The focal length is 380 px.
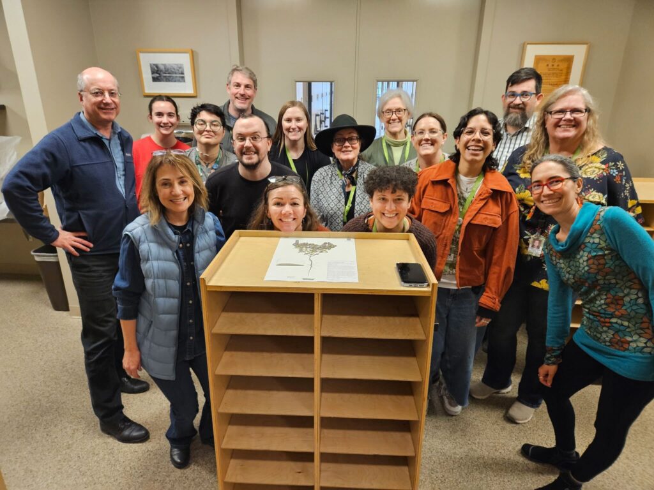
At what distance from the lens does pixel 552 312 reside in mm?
1606

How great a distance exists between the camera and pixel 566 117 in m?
1.70

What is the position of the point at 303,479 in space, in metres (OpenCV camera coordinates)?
(-0.09, 0.91, 1.49)

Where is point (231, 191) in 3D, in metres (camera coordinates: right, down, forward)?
(-0.48, -0.27, 1.94)

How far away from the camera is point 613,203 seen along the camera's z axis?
5.73 feet

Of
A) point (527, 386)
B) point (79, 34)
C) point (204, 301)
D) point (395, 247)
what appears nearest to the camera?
point (204, 301)

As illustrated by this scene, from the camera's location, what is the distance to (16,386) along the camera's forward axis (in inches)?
95.2

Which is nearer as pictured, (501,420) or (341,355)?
(341,355)

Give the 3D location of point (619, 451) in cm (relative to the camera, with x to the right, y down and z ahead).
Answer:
(110, 78, 146)

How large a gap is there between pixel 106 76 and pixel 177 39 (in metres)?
1.91

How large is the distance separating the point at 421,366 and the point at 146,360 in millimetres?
1108

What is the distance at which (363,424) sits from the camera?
1.51 meters

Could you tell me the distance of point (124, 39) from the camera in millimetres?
3365

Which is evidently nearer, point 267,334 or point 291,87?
point 267,334

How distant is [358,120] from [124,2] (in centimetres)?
226

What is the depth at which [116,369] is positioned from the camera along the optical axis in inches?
85.7

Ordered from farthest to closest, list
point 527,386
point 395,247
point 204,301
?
point 527,386, point 395,247, point 204,301

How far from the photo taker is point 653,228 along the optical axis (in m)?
2.46

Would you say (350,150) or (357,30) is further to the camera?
(357,30)

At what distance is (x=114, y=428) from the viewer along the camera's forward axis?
2014mm

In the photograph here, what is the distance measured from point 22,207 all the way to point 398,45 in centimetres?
318

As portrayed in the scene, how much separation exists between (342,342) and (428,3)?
3.31 m

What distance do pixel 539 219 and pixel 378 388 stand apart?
3.78 feet
